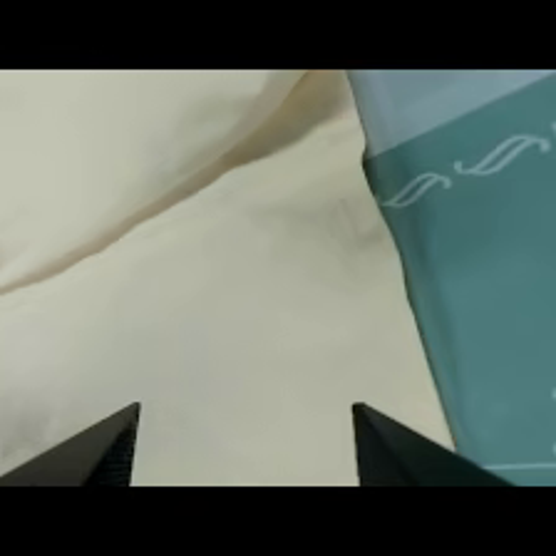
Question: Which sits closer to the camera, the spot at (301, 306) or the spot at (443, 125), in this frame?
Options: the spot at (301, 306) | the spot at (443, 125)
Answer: the spot at (443, 125)

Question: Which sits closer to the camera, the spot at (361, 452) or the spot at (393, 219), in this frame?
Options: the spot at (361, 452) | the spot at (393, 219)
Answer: the spot at (361, 452)

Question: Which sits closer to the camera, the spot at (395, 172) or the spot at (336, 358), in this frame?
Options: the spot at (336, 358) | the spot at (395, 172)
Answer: the spot at (395, 172)

